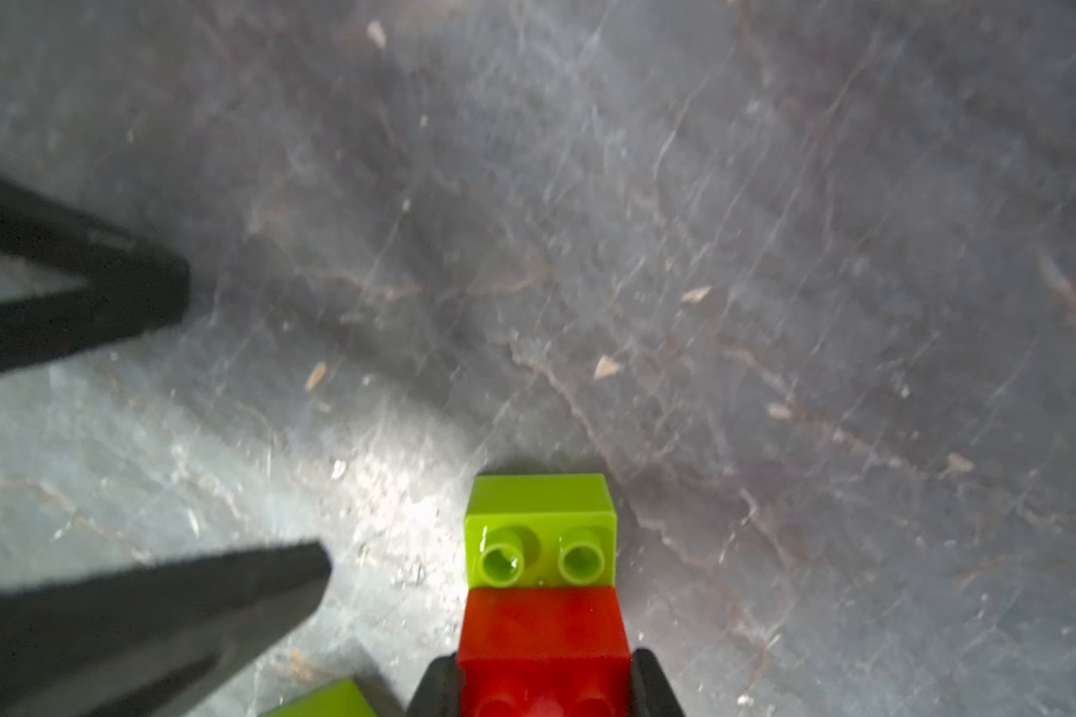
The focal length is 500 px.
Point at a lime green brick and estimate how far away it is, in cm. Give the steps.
Position in the image: (542, 523)
Edge pixels: (465, 532), (616, 530)
Span in the image = sqrt((616 - 465)^2 + (532 - 530)^2) = 151 px
Actual span ≈ 3.2 cm
Distance = focal length * actual span / span in the image = 500 * 3.2 / 151 = 10.6 cm
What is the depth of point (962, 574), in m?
0.130
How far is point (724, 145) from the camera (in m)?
0.102
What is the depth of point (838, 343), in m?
0.113
